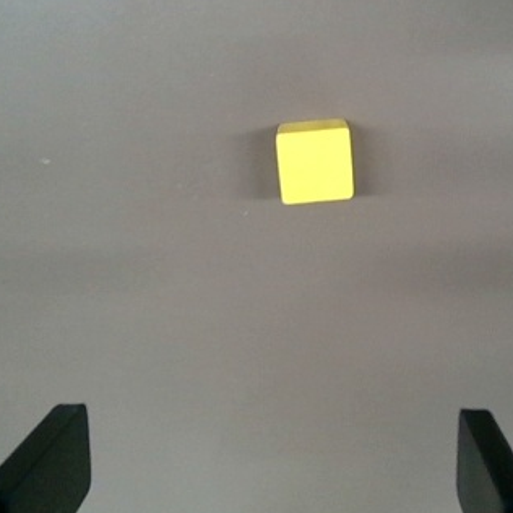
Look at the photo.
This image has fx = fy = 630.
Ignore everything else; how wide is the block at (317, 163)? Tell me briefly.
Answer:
Best guess: 55 mm.
